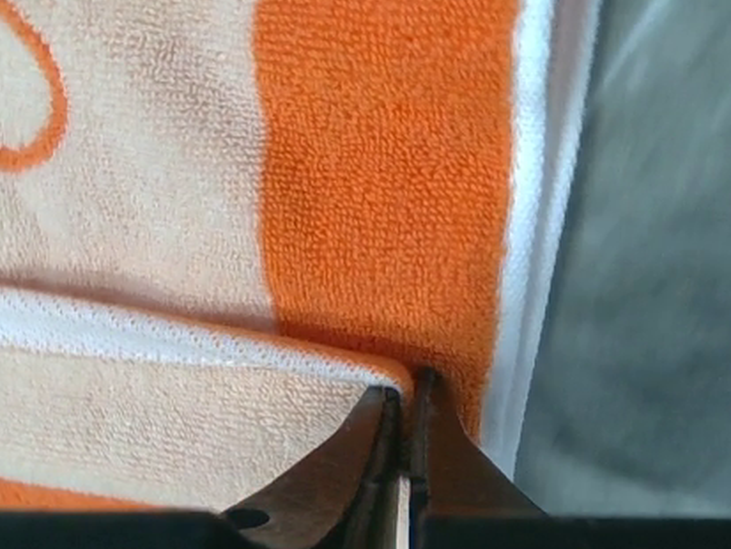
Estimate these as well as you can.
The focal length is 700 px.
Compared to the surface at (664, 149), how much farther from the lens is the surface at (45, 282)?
2.2 inches
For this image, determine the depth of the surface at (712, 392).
5.1 inches
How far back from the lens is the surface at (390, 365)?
5.7 inches
